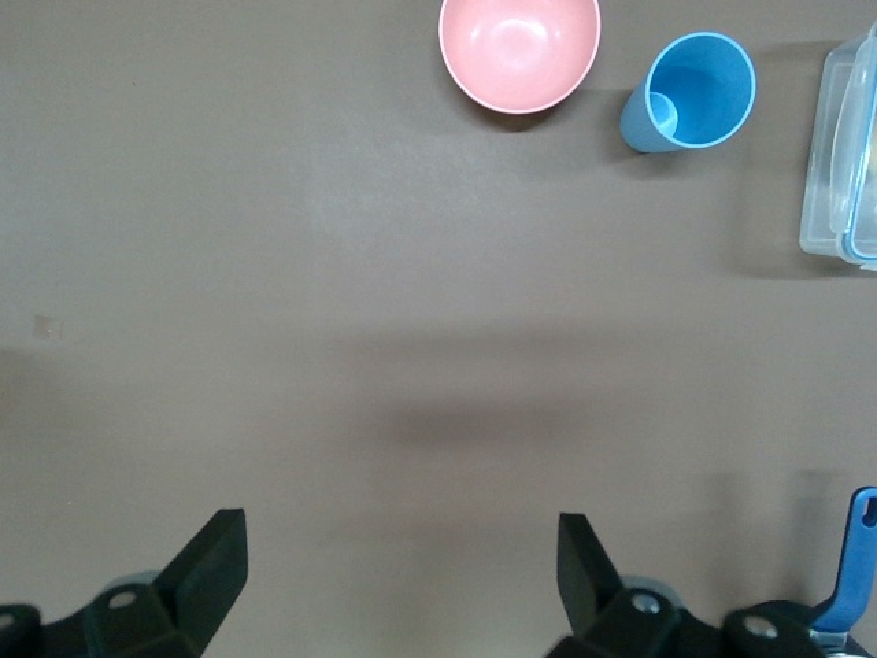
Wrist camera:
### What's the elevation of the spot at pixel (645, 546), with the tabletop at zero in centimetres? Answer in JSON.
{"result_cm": 0.0}

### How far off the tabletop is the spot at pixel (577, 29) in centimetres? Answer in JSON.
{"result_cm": 3.1}

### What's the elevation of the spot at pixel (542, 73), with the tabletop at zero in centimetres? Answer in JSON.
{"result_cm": 1.7}

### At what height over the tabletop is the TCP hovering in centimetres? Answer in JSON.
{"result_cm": 37.8}

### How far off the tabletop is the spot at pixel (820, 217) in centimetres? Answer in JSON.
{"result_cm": 2.3}

